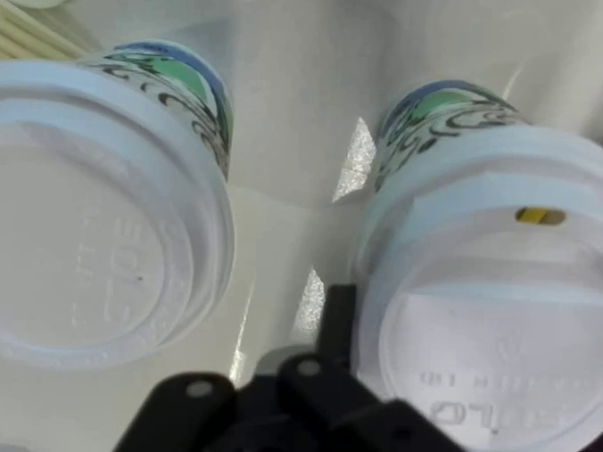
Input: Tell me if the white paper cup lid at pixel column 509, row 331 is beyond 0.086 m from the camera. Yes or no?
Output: Yes.
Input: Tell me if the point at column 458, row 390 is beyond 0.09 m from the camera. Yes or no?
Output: Yes.
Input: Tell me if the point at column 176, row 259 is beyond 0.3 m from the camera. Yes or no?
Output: No.
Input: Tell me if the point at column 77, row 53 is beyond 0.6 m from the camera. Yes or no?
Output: No.
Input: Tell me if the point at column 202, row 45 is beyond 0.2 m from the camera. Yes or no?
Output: Yes.
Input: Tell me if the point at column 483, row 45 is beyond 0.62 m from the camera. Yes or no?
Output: No.
